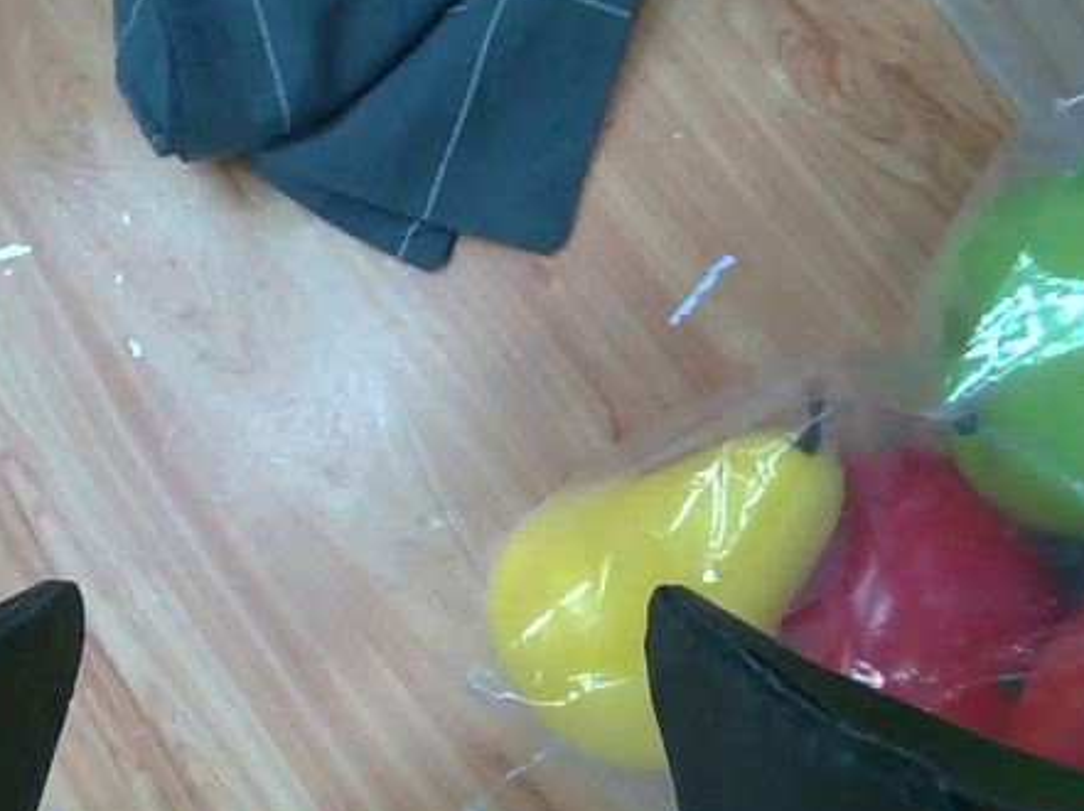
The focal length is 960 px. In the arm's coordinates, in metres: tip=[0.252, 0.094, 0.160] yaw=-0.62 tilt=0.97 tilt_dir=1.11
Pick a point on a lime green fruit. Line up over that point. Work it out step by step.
Lime green fruit: pixel (1065, 281)
Going straight down, the gripper lands at: (491, 589)
Error right in the picture ≈ 0.121 m
Error up in the picture ≈ 0.059 m
Picture right, in the arm's axes = (cos(yaw), sin(yaw)) = (cos(-0.62), sin(-0.62)) = (0.814, -0.581)
Picture up, in the arm's axes = (-sin(yaw), cos(yaw)) = (0.581, 0.814)
Move = error right * picture right + error up * picture up = 0.121 * (0.814, -0.581) + 0.059 * (0.581, 0.814) = (0.133, -0.022) m
Target = tip + move = (0.252, 0.094) + (0.133, -0.022) = (0.385, 0.072) m
Length of the move = sqrt(0.133^2 + (-0.022)^2) = 0.135 m
Lined up before the move (within 0.02 m)? 0.135 >= 0.02, so no
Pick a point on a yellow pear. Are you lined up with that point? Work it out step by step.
Yellow pear: pixel (733, 522)
Going straight down, the gripper lands at: (491, 589)
Error right in the picture ≈ 0.062 m
Error up in the picture ≈ 0.016 m
Picture right, in the arm's axes = (cos(yaw), sin(yaw)) = (cos(-0.62), sin(-0.62)) = (0.814, -0.581)
Picture up, in the arm's axes = (-sin(yaw), cos(yaw)) = (0.581, 0.814)
Move = error right * picture right + error up * picture up = 0.062 * (0.814, -0.581) + 0.016 * (0.581, 0.814) = (0.060, -0.023) m
Target = tip + move = (0.252, 0.094) + (0.060, -0.023) = (0.312, 0.071) m
Length of the move = sqrt(0.060^2 + (-0.023)^2) = 0.064 m
Lined up (within 0.02 m)? 0.064 >= 0.02, so no
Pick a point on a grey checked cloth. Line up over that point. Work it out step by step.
Grey checked cloth: pixel (404, 60)
Going straight down, the gripper lands at: (491, 589)
Error right in the picture ≈ -0.024 m
Error up in the picture ≈ 0.165 m
Picture right, in the arm's axes = (cos(yaw), sin(yaw)) = (cos(-0.62), sin(-0.62)) = (0.814, -0.581)
Picture up, in the arm's axes = (-sin(yaw), cos(yaw)) = (0.581, 0.814)
Move = error right * picture right + error up * picture up = -0.024 * (0.814, -0.581) + 0.165 * (0.581, 0.814) = (0.076, 0.148) m
Target = tip + move = (0.252, 0.094) + (0.076, 0.148) = (0.328, 0.242) m
Length of the move = sqrt(0.076^2 + 0.148^2) = 0.166 m
Lined up before the move (within 0.02 m)? 0.166 >= 0.02, so no
